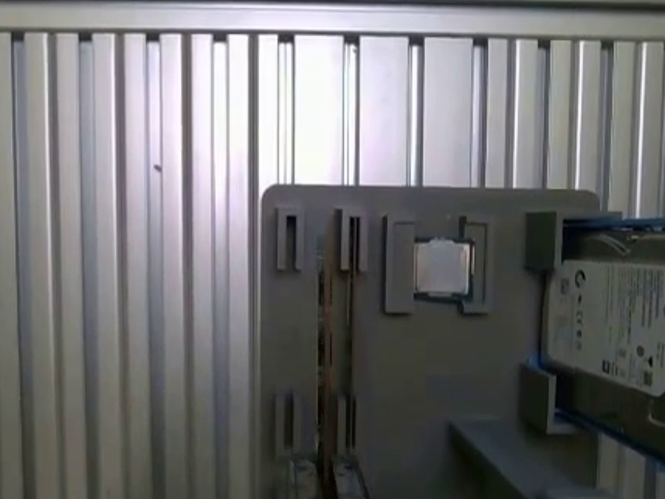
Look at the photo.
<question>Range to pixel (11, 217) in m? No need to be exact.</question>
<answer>It's about 0.35 m away.</answer>
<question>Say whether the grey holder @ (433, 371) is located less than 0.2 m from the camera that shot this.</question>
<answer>no</answer>
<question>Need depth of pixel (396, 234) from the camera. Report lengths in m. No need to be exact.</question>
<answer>Its depth is about 0.36 m.</answer>
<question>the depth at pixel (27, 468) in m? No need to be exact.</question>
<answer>Roughly 0.36 m from the viewpoint.</answer>
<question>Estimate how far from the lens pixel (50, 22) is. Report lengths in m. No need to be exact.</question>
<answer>Roughly 0.35 m from the viewpoint.</answer>
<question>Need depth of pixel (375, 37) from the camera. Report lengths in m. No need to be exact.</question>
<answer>That's 0.38 m.</answer>
